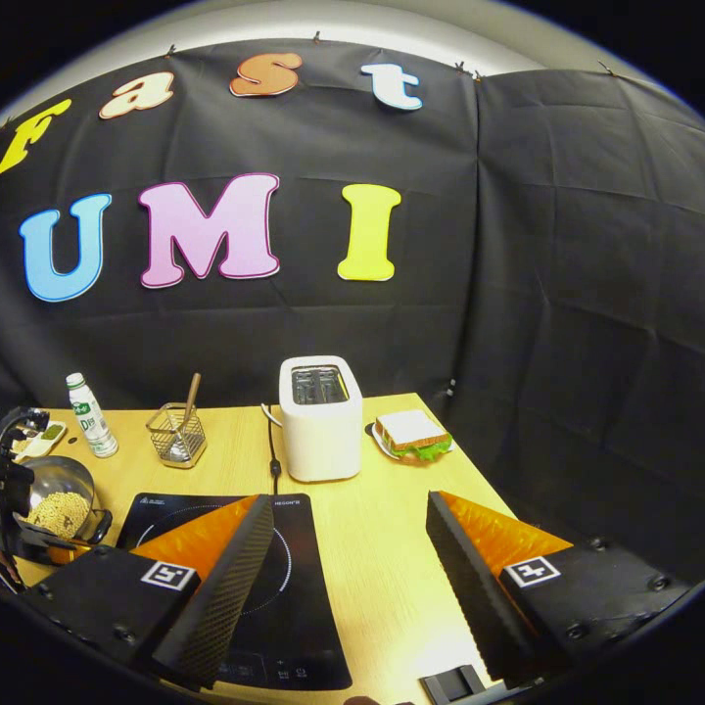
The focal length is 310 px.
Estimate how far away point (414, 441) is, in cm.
52.5
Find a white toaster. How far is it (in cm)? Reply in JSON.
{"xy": [318, 390], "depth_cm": 51.0}
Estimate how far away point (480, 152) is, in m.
0.774
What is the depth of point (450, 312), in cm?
97.3
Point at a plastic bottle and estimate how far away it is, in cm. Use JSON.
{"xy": [96, 432], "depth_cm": 47.3}
